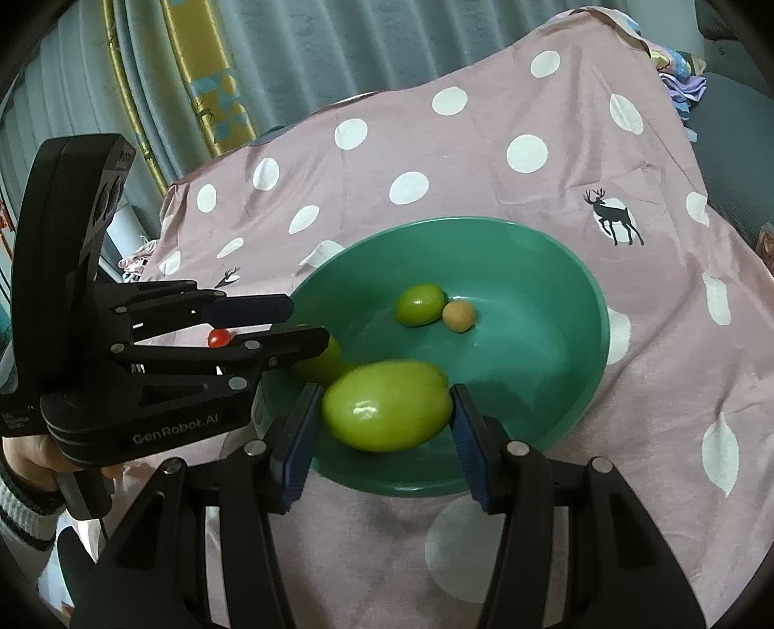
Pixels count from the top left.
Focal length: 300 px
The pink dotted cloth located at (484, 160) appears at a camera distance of 40 centimetres.
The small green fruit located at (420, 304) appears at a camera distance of 24 centimetres.
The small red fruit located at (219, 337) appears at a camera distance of 31 centimetres.
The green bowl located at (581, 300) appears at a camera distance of 15 centimetres.
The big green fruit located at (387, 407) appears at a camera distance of 9 centimetres.
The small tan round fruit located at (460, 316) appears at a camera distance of 23 centimetres.
